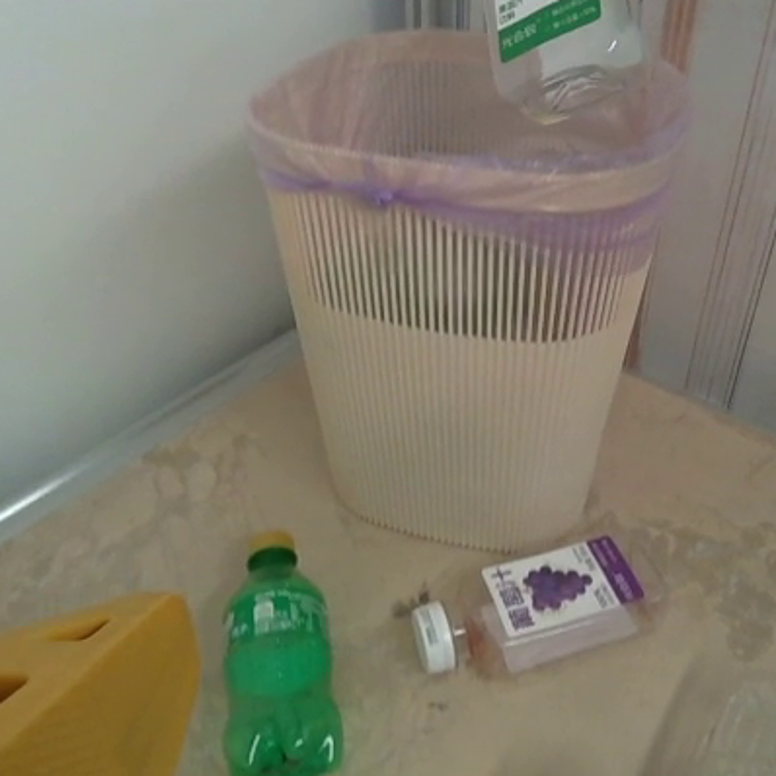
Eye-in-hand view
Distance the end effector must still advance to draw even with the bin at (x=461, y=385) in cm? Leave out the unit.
32.1
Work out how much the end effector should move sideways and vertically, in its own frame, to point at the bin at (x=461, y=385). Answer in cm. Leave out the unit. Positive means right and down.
[-2.0, 14.8]
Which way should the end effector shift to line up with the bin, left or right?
left
